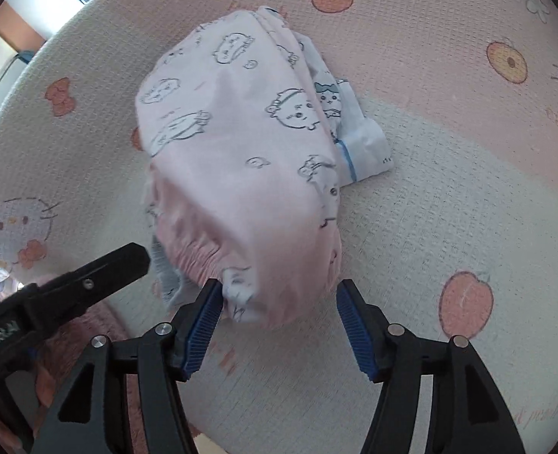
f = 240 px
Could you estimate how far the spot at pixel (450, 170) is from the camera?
~17.0 centimetres.
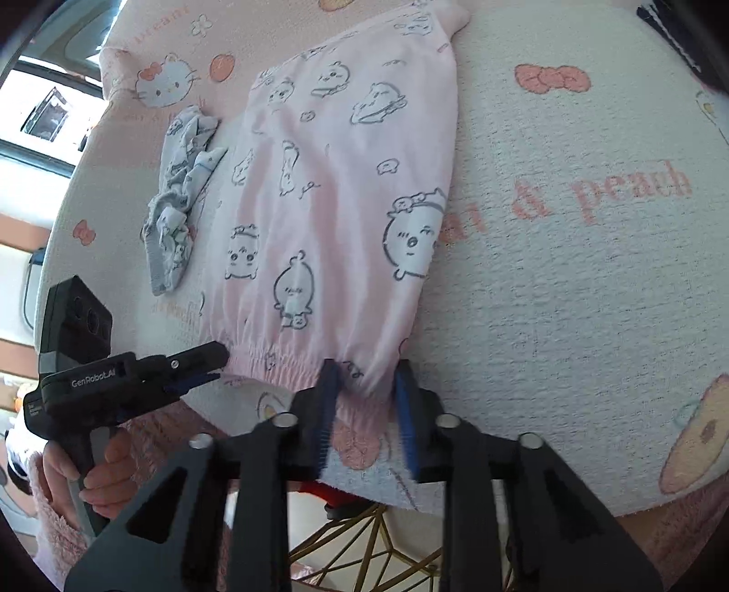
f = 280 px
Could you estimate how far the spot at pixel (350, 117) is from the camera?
~14.7 centimetres.
